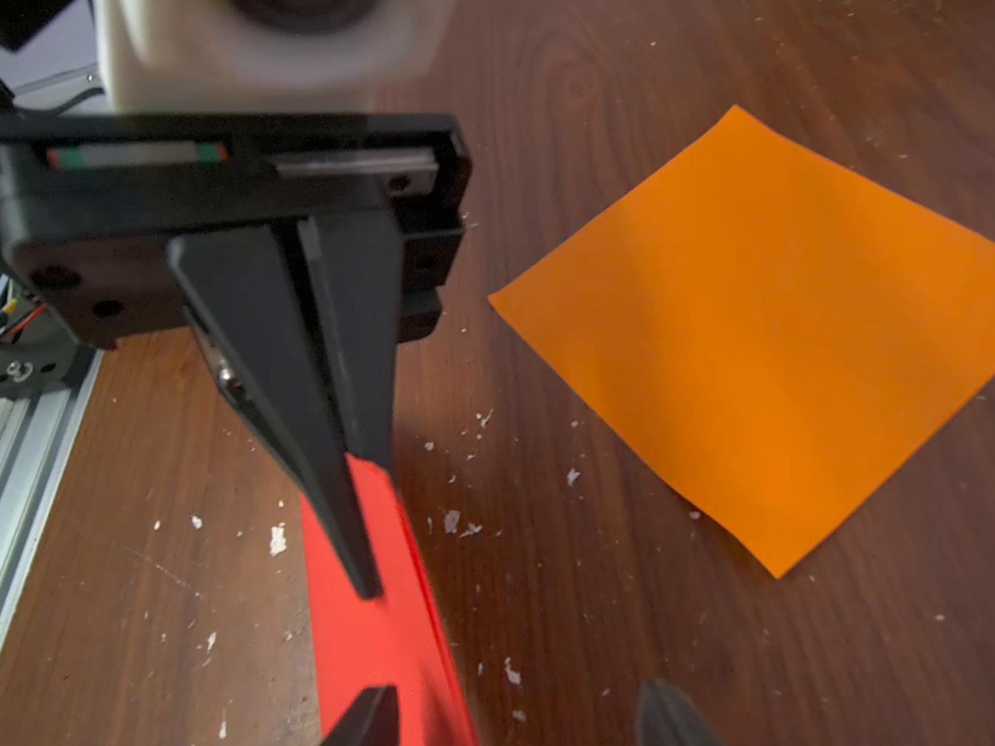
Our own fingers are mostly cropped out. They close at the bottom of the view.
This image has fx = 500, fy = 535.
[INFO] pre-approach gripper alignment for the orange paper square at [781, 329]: Right: 13.4 cm, up: 2.1 cm
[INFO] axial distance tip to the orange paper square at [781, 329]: 17.4 cm
